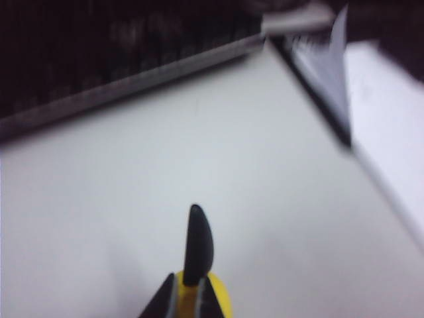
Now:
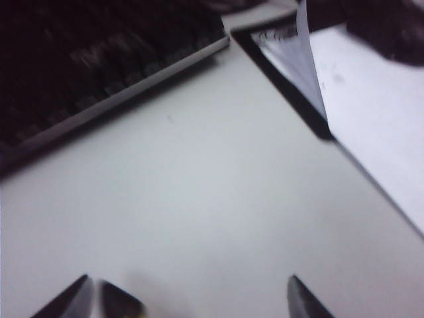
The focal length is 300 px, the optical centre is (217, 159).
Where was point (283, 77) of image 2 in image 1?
[314, 81]
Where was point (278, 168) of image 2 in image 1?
[301, 167]
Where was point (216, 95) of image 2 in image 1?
[245, 88]
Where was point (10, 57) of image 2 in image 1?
[53, 21]
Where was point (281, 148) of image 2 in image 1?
[305, 148]
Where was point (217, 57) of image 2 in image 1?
[250, 54]
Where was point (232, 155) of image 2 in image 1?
[256, 147]
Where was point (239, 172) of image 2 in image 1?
[261, 165]
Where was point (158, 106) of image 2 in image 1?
[187, 91]
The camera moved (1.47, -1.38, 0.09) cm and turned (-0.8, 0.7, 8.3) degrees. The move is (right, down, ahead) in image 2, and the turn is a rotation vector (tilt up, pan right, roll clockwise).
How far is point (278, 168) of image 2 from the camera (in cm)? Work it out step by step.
Match in image 1: (301, 167)
Lens distortion: small
Corrected for the turn = (301, 167) rotated by (0.8, -0.7, -8.3) degrees = (297, 151)
Shift in x = 297 − 278 = 19 px
Pixels from centre = 297 − 217 = 80 px
Depth = (focal length × move right − pixels from centre × move ahead) / shift = (300 × 1.47 − 80 × 0.09) / 19 = (441 − 7.2) / 19 = 433.8 / 19 = 22.8 cm
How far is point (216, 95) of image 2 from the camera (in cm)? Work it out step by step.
Match in image 1: (245, 88)
Lens distortion: small
Corrected for the turn = (245, 88) rotated by (0.8, -0.7, -8.3) degrees = (231, 81)
Shift in x = 231 − 216 = 15 px
Pixels from centre = 231 − 217 = 14 px
Depth = (focal length × move right − pixels from centre × move ahead) / shift = (300 × 1.47 − 14 × 0.09) / 15 = (441 − 1.26) / 15 = 439.74 / 15 = 29.3 cm
